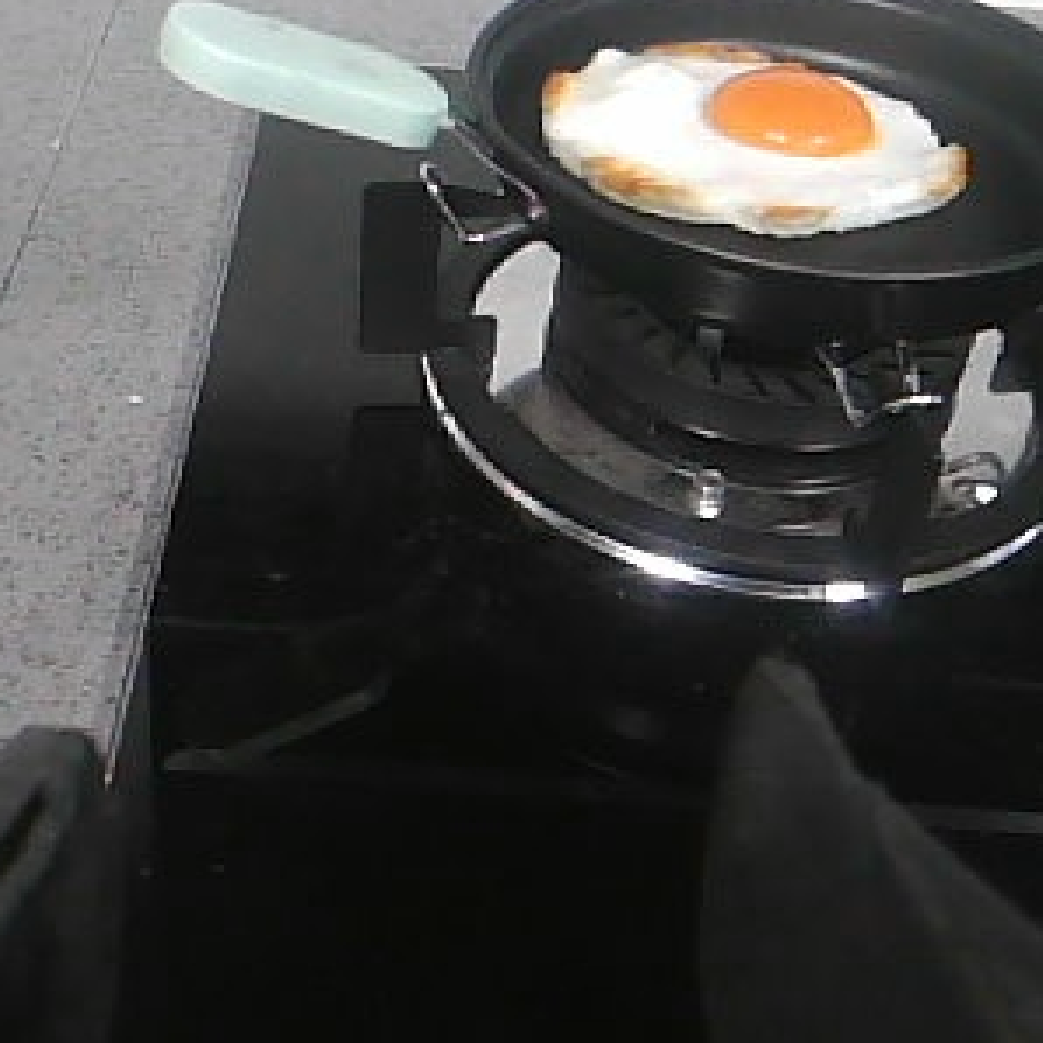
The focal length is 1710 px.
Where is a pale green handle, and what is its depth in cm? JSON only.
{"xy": [257, 61], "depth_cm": 35.0}
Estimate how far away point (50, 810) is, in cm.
10.5
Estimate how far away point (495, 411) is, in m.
0.432
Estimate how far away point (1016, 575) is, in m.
0.418
